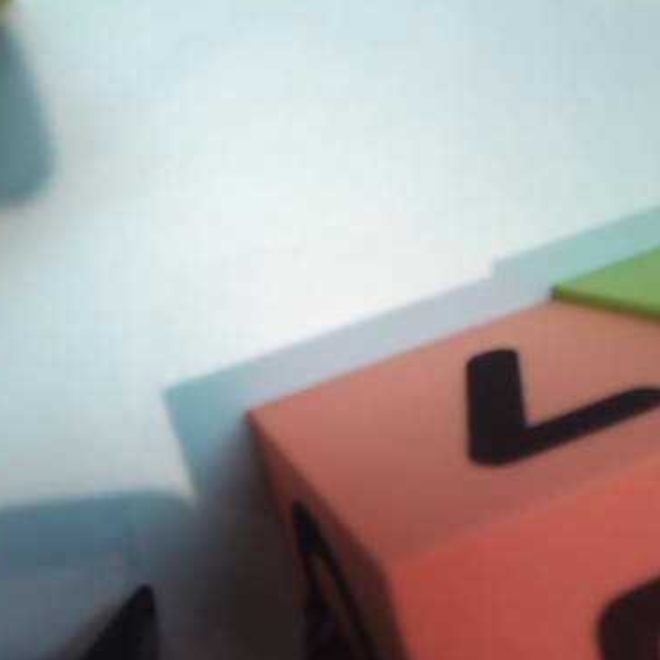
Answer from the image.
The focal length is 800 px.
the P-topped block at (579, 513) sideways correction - right by 3 centimeters
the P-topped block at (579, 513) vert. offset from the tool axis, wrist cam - up by 3 centimeters
